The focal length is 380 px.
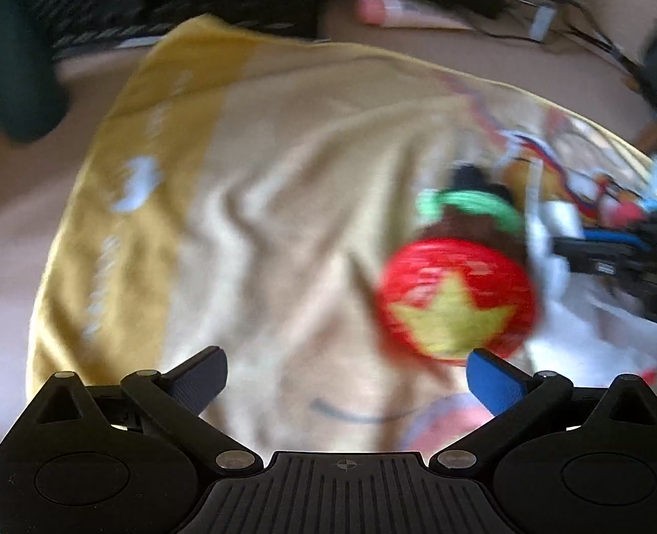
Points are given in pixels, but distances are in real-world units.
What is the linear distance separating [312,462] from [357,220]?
163mm

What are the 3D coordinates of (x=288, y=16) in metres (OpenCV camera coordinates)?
(-0.033, -0.194, 0.246)

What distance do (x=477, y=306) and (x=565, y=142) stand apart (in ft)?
0.811

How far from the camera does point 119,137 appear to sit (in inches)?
8.16

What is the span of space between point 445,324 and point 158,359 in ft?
0.445

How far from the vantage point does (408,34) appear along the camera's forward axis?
295 millimetres

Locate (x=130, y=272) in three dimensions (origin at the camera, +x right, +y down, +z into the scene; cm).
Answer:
(-10.6, 0.3, 18.1)

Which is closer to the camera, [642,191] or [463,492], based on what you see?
[463,492]

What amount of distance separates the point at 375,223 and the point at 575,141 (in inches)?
9.44

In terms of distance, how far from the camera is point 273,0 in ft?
0.790

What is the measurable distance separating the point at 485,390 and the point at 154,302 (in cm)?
15.7

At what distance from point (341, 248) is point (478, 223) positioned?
0.075m

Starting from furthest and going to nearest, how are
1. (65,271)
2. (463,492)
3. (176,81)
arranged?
(176,81), (65,271), (463,492)

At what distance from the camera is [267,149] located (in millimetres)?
221

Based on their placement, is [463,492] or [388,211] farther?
[388,211]

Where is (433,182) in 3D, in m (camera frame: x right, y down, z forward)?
(0.067, -0.054, 0.233)

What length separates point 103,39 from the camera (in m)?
0.222

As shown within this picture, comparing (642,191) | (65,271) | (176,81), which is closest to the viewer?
(65,271)

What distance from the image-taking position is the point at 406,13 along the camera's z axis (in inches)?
11.01

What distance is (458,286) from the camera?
0.147m

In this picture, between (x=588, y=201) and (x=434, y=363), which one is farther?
(x=588, y=201)

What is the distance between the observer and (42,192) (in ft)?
0.615

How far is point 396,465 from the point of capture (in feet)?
0.199
